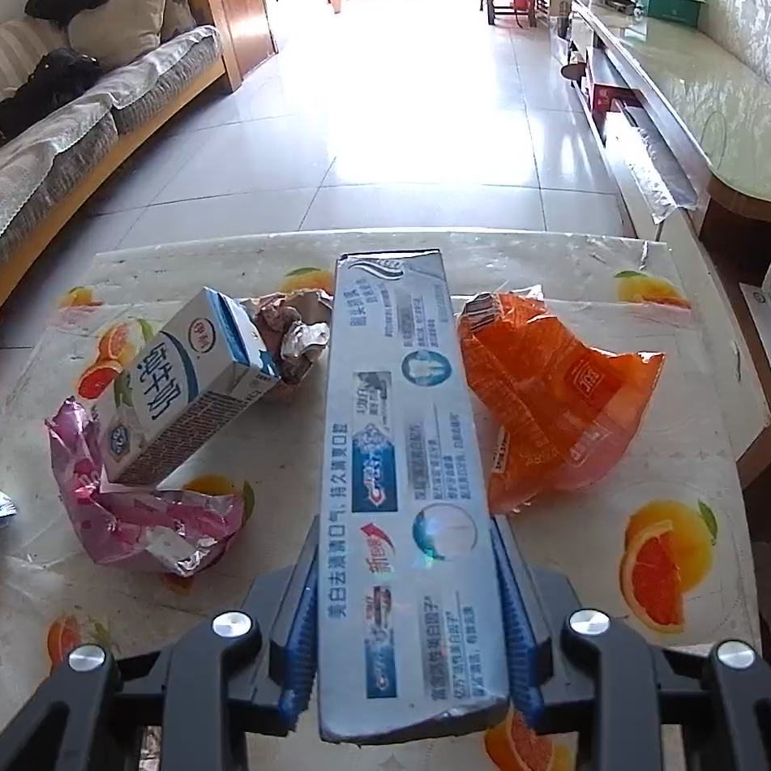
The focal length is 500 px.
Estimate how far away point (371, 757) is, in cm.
17.8
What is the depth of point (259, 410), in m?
0.293
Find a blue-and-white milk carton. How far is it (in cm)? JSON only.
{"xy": [187, 391], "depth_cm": 22.0}
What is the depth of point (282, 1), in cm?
223.3
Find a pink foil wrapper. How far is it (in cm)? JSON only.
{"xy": [147, 520], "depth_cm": 22.7}
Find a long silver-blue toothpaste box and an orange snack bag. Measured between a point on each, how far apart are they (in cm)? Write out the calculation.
Long silver-blue toothpaste box: at (406, 480), depth ~ 10.5 cm
Orange snack bag: at (543, 399), depth ~ 23.6 cm
Difference across the image ~ 6.8 cm
Depth difference = 23.6 - 10.5 = 13.1 cm
Total distance = sqrt(difference across the image**2 + depth difference**2) = sqrt(6.8**2 + 13.1**2) = 14.8 cm
